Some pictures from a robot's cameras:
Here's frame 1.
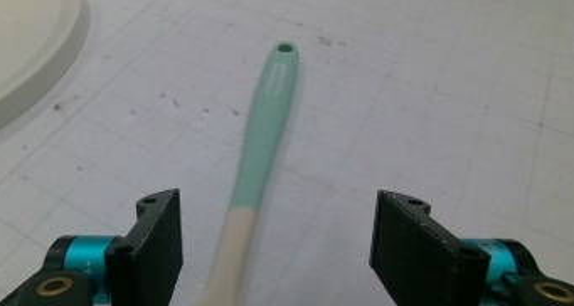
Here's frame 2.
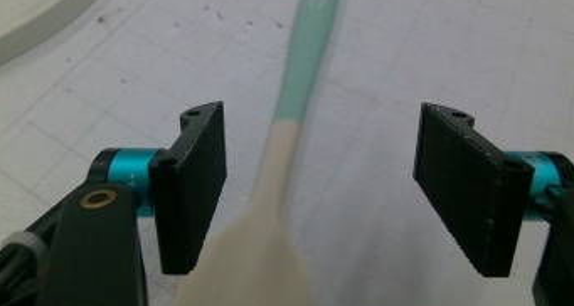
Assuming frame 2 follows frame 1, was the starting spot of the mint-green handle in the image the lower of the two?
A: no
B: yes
B: yes
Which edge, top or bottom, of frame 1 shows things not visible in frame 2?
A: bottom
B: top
B: top
